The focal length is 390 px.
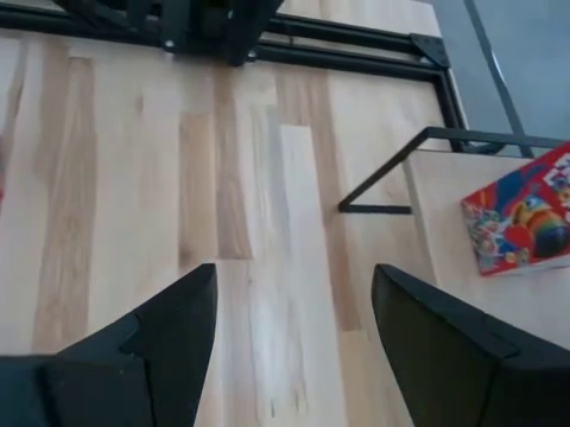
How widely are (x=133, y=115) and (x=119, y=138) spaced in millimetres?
36

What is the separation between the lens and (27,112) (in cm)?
41.6

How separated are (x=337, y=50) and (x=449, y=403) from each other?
0.586 m

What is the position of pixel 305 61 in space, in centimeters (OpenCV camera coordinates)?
(2.9, -22.4, 56.6)

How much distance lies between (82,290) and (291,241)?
0.764ft

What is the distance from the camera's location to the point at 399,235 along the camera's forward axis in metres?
0.514

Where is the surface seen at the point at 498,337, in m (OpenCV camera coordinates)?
(0.036, 0.021, 0.066)

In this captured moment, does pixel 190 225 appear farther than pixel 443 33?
No

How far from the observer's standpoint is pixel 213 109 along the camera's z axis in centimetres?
49.4

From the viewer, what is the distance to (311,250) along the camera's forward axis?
0.466 meters

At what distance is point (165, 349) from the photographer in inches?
2.52

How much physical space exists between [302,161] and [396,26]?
0.336 m

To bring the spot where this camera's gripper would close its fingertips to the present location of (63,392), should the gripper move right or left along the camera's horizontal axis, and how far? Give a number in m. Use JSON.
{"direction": "left", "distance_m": 0.025}

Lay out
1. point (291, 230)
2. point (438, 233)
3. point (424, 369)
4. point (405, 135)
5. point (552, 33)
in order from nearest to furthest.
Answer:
point (424, 369), point (438, 233), point (291, 230), point (405, 135), point (552, 33)

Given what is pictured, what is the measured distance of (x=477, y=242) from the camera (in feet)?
1.129

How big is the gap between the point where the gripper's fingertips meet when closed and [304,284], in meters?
0.344

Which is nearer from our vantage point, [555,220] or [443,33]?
[555,220]

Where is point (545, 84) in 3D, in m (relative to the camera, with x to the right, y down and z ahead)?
(1.468, -0.729, 2.254)

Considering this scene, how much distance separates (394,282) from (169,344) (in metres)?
0.054

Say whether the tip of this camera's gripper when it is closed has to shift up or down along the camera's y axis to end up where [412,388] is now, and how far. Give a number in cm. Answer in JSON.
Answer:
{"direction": "down", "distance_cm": 1.9}

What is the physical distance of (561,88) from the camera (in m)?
2.283

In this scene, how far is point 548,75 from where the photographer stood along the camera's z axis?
2.293 metres

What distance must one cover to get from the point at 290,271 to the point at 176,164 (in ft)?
0.605

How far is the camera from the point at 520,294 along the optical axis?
347 millimetres

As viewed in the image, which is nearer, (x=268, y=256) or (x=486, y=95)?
(x=268, y=256)

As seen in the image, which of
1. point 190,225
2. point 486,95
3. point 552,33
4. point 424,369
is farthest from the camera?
point 552,33

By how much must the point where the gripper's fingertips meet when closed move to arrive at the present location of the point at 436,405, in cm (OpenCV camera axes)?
(2.6, 1.8, -3.3)
